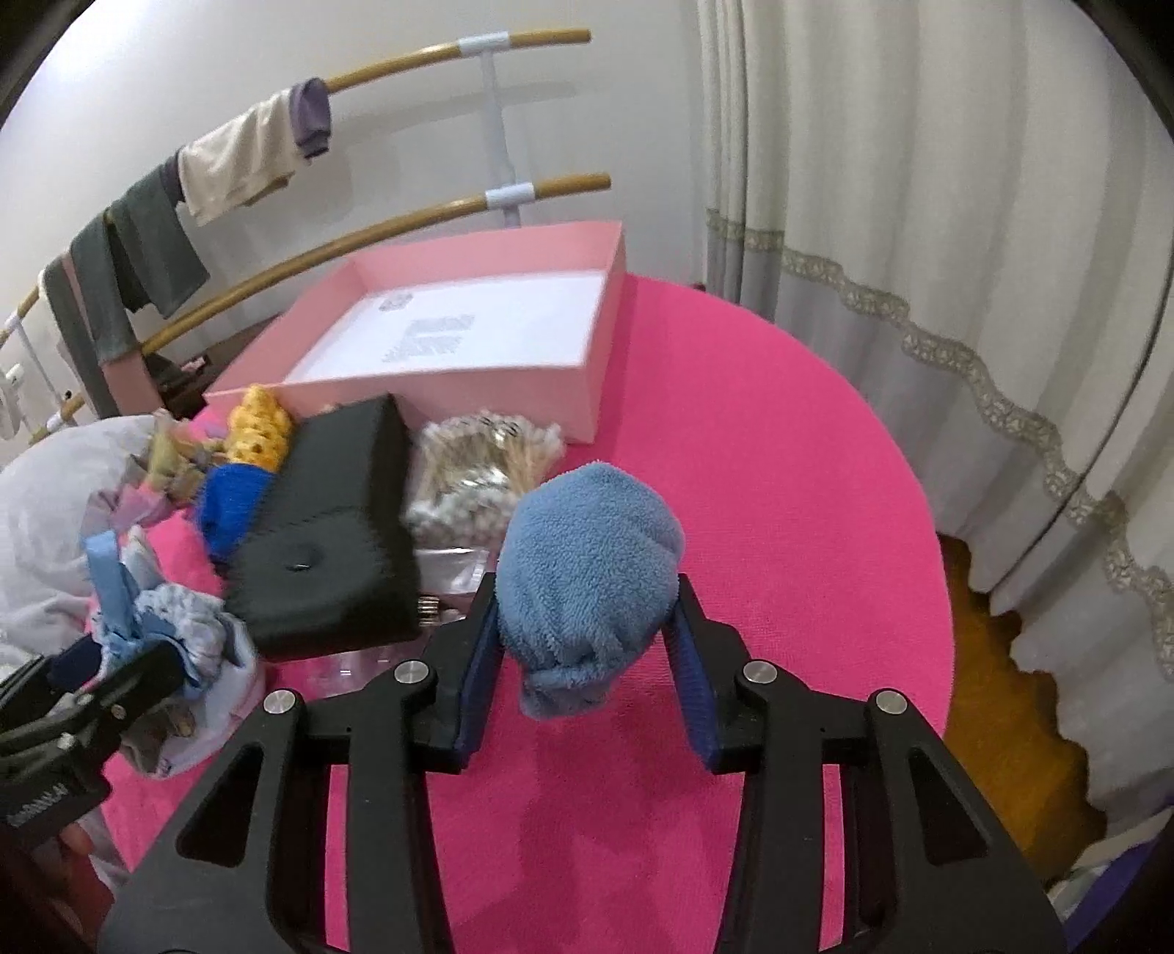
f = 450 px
The width of the knotted blue knit cloth at pixel (593,548) is 42 mm.
The knotted blue knit cloth at pixel (593,548) lies at roughly 100 mm from the camera.
The camera sees the clothes rail at pixel (519,194) at a depth of 1027 mm.
